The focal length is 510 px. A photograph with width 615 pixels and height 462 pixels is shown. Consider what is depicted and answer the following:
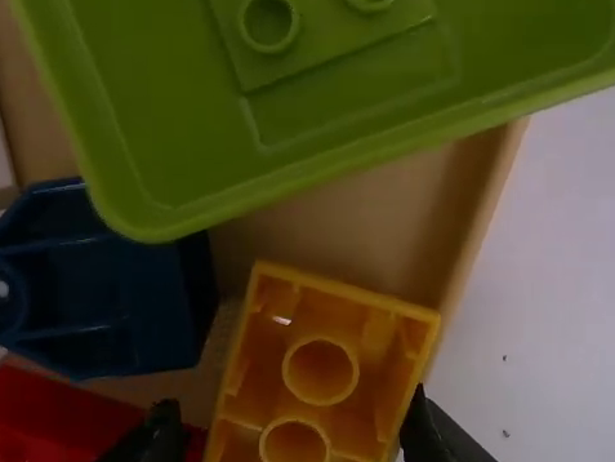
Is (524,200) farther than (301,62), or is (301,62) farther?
(524,200)

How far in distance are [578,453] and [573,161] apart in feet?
0.211

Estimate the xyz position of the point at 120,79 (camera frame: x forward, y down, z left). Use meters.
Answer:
(0.061, -0.019, 0.023)

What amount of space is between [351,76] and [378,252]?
0.040 metres

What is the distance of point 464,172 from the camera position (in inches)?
3.89

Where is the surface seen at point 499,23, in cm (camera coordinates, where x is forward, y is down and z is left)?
(6.6, -2.7, -2.5)

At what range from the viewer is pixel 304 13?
0.073 m

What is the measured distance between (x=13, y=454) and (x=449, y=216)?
0.325 ft

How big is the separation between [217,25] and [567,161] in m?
0.071

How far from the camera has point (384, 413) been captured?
92 mm

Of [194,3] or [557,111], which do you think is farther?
[557,111]

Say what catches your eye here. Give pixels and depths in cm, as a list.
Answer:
- yellow-orange block (294, 449): 9.1 cm
- dark blue block (108, 287): 8.0 cm

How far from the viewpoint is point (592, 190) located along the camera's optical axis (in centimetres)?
10.1

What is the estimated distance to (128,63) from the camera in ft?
0.205

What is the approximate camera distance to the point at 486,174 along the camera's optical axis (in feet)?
0.313

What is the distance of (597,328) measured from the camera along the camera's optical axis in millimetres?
106

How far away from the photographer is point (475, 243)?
0.316 ft
